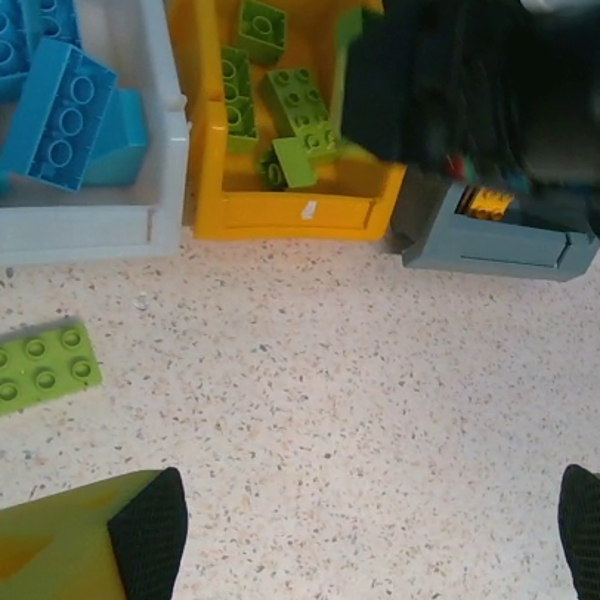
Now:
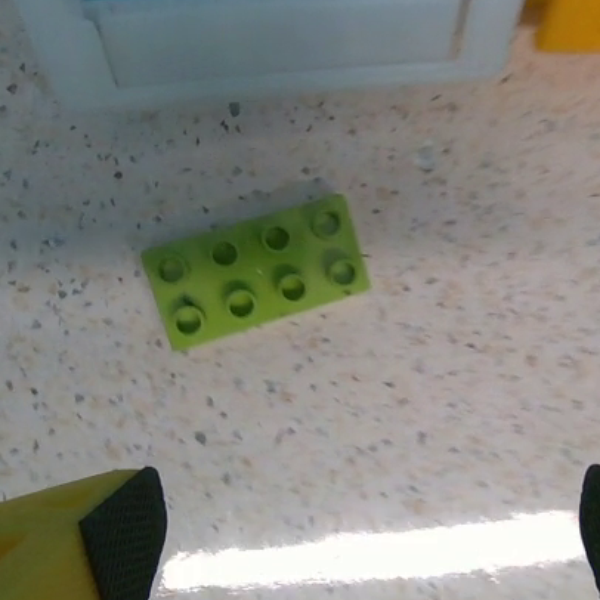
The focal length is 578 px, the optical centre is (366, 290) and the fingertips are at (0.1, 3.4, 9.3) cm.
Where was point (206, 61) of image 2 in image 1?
out of view
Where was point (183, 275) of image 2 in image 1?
out of view
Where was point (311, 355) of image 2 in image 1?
[59, 430]
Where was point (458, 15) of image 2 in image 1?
[147, 221]
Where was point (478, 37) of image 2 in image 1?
[160, 232]
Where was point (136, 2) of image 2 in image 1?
out of view
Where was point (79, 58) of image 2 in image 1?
out of view
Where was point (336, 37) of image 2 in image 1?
[75, 232]
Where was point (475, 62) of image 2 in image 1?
[161, 245]
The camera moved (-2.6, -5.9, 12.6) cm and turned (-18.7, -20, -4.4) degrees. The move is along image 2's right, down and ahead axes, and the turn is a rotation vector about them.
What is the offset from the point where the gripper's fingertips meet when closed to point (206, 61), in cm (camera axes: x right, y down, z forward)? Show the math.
Same point in image 1: out of view, so can't triangulate
Depth by eye: about 14.4 cm
Right of the camera = (x - centre x) * depth / focal length = (206 - 366) * 14.4 / 578 = -4.0 cm
Down from the camera = (y - centre y) * depth / focal length = (61 - 290) * 14.4 / 578 = -5.7 cm
From the fingertips = (right, down, depth) - fingertips = (-4.0, -5.7, 14.4) - (0.1, 3.4, 9.3) = (-4.1, -9.1, 5.1) cm
Would the fingertips close on that exact spot? no
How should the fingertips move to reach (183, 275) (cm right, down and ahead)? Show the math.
Same point in image 1: out of view, so can't triangulate
Depth by eye: about 16.7 cm
Right of the camera = (x - centre x) * depth / focal length = (183 - 366) * 16.7 / 578 = -5.3 cm
Down from the camera = (y - centre y) * depth / focal length = (275 - 290) * 16.7 / 578 = -0.4 cm
From the fingertips = (right, down, depth) - fingertips = (-5.3, -0.4, 16.7) - (0.1, 3.4, 9.3) = (-5.4, -3.8, 7.4) cm
Would the fingertips close on that exact spot? no
